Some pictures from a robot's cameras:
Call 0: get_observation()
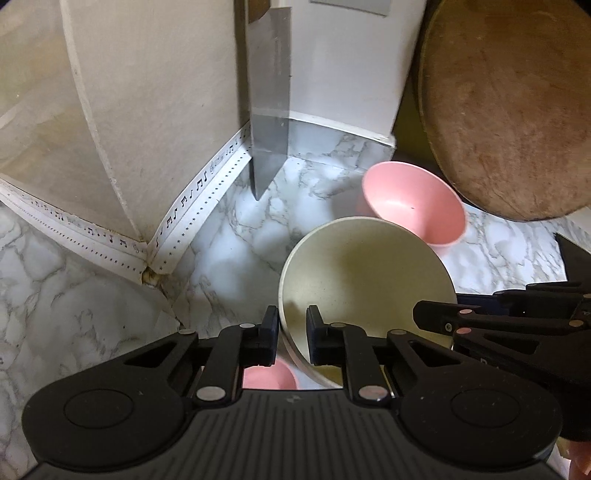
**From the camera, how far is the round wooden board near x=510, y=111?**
Roughly 20.7 cm

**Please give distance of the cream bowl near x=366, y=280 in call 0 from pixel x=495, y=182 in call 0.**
Roughly 26.0 cm

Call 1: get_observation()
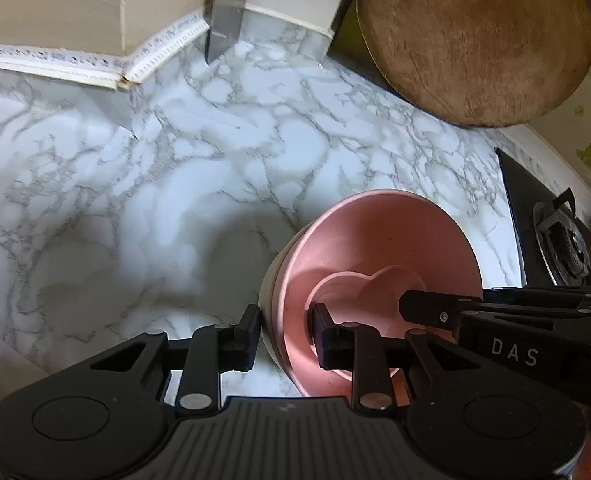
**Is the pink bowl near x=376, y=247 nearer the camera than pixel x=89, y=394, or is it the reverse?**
Pixel x=89, y=394

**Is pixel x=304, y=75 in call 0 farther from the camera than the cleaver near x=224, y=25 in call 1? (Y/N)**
N

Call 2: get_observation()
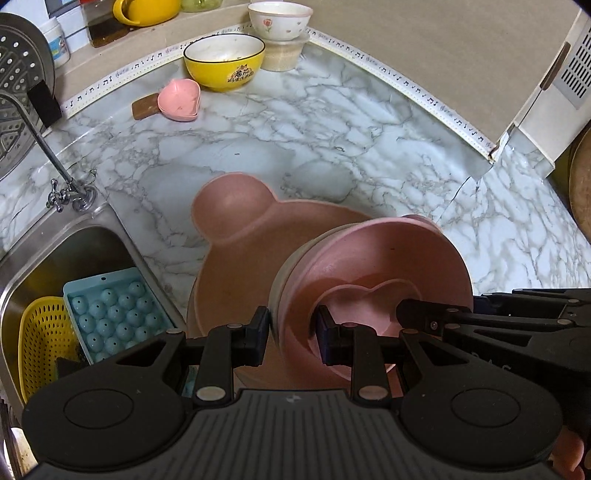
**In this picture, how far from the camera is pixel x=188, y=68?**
Roughly 34.7 cm

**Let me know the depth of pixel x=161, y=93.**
Roughly 35.1 cm

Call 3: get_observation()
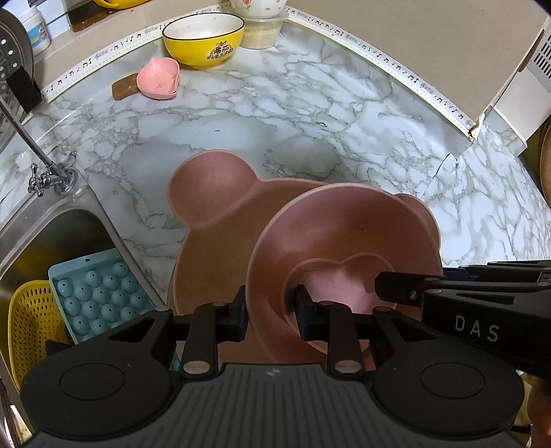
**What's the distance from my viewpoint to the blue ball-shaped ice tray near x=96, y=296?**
Roughly 30.0 cm

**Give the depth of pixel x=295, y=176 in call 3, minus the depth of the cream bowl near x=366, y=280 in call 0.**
9.6 cm

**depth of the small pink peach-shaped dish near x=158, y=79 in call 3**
Roughly 31.0 cm

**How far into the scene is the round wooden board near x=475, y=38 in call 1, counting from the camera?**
Roughly 30.2 cm

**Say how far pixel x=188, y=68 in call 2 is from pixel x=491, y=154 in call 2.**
Roughly 49.3 cm

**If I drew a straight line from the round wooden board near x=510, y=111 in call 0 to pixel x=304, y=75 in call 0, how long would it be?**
Roughly 24.1 cm

